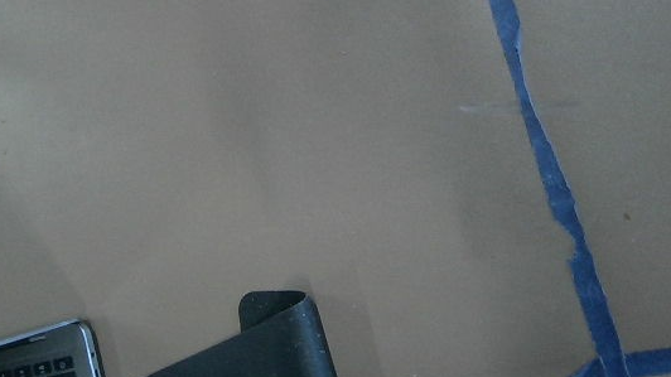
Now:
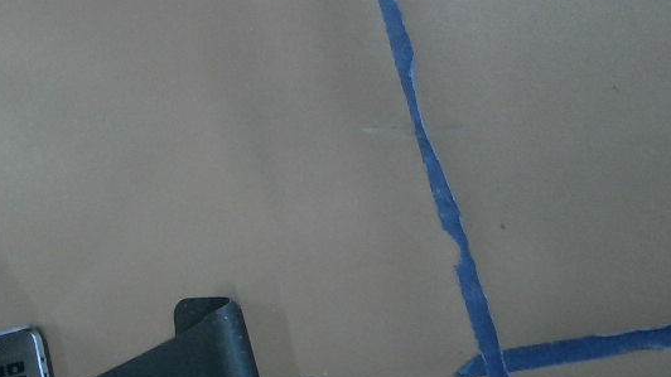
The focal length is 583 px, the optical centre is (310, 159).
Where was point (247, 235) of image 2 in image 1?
[323, 224]
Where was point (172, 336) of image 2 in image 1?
[237, 331]
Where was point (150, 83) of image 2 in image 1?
[209, 58]
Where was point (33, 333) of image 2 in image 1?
[82, 327]
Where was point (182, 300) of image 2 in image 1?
[248, 294]
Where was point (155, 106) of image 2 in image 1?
[216, 83]
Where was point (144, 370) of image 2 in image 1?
[207, 368]
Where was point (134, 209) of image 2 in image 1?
[192, 195]
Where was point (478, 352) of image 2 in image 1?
[595, 355]
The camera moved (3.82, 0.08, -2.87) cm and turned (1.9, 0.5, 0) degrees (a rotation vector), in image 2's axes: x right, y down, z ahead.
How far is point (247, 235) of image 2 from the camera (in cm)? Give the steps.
Same point in image 1: (323, 224)
Lens distortion: small
Without the rotation = (323, 224) rotated by (-1.9, -0.5, 0) degrees = (318, 244)
Parallax in x = 318 - 247 = 71 px
Pixels from centre = 318 - 310 = 8 px
Depth = (focal length * move right - pixels from centre * move ahead) / parallax = (583 * 3.82 - 8 * (-2.87)) / 71 = (2227.06 - (-22.96)) / 71 = 2250.02 / 71 = 31.7 cm
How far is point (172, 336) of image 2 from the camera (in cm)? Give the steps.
Same point in image 1: (237, 331)
Lens distortion: small
Without the rotation = (237, 331) rotated by (-1.9, -0.5, 0) degrees = (231, 352)
Parallax in x = 231 - 172 = 59 px
Pixels from centre = 231 - 310 = -79 px
Depth = (focal length * move right - pixels from centre * move ahead) / parallax = (583 * 3.82 - (-79) * (-2.87)) / 59 = (2227.06 - 226.73) / 59 = 2000.33 / 59 = 33.9 cm
